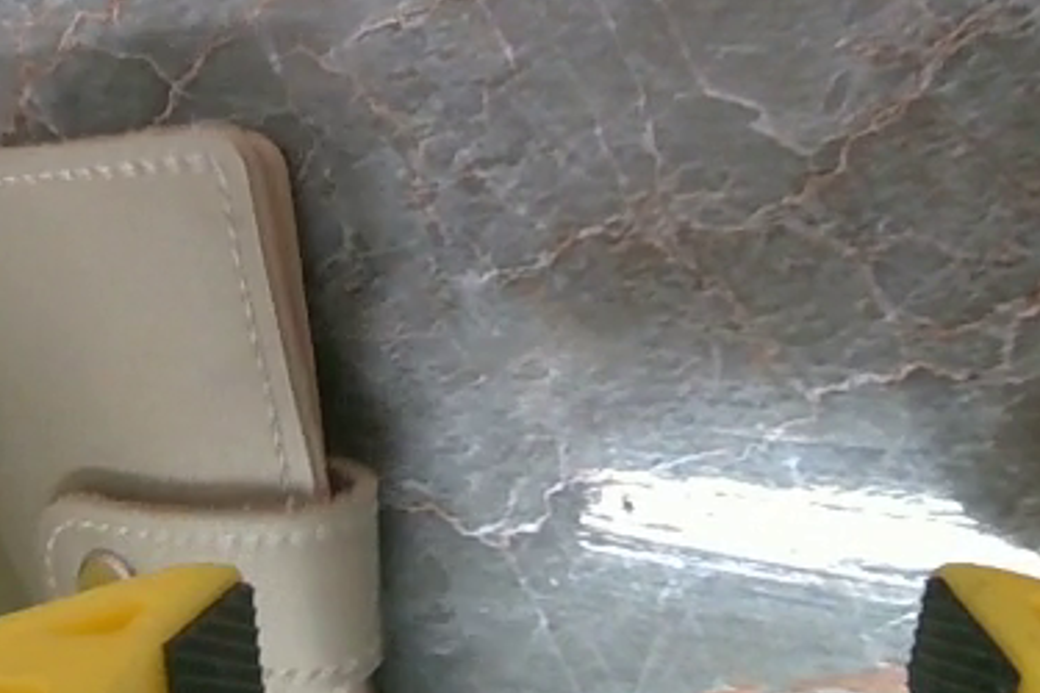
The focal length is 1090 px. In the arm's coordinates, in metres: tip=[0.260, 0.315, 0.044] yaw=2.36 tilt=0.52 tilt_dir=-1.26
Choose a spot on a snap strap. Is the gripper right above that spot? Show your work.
Snap strap: at (281, 564)
Spot straight below the gripper: (699, 477)
Offset right in the picture: about -0.040 m
Offset up in the picture: about -0.010 m
Picture right, in the arm's axes = (cos(yaw), sin(yaw)) = (cos(2.36), sin(2.36)) = (-0.710, 0.704)
Picture up, in the arm's axes = (-sin(yaw), cos(yaw)) = (-0.704, -0.710)
Move = offset right * picture right + offset up * picture up = -0.040 * (-0.710, 0.704) + (-0.010) * (-0.704, -0.710) = (0.035, -0.021) m
Goal = tip + move = (0.260, 0.315) + (0.035, -0.021) = (0.295, 0.294) m
Length of the move = sqrt(0.035^2 + (-0.021)^2) = 0.041 m
Lined up (within 0.02 m)? 0.041 >= 0.02, so no
